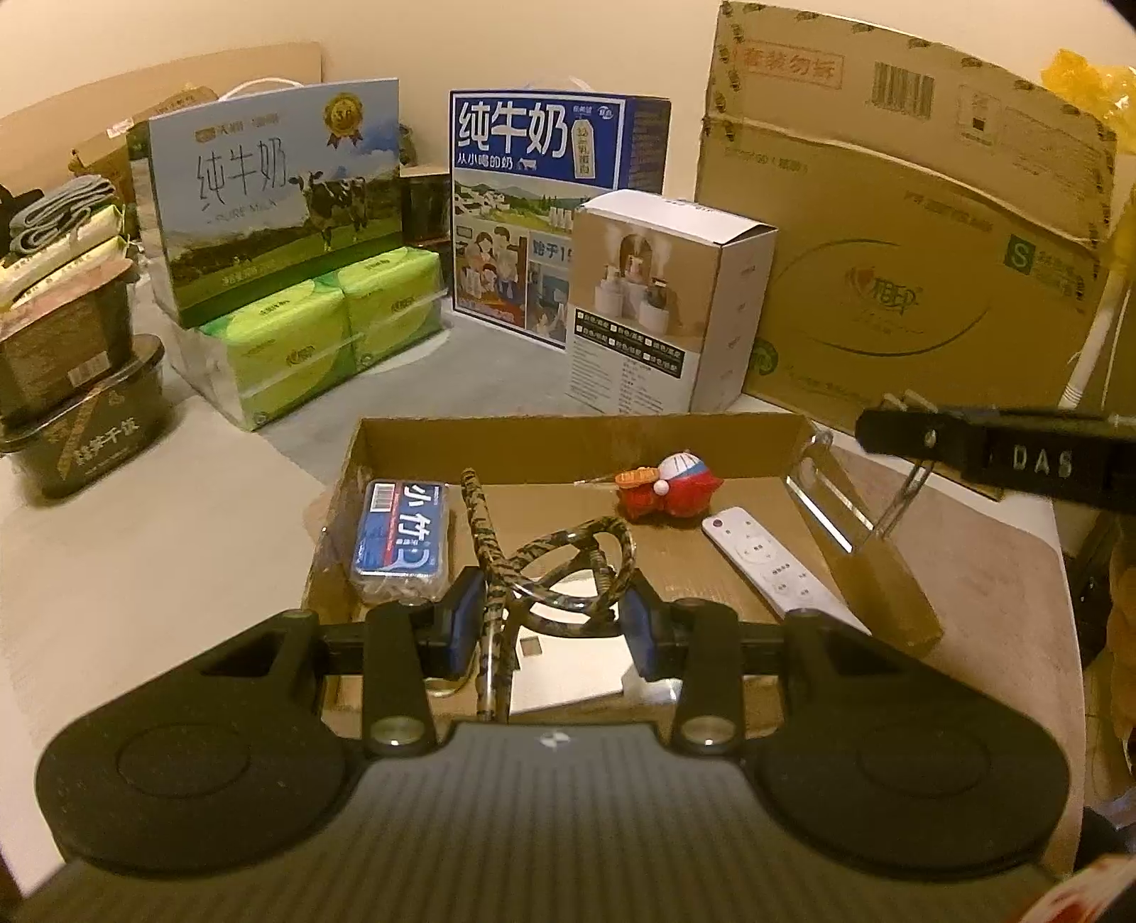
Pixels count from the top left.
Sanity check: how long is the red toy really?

6.7 centimeters

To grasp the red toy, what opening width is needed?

4.0 centimeters

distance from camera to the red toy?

34.9 centimeters

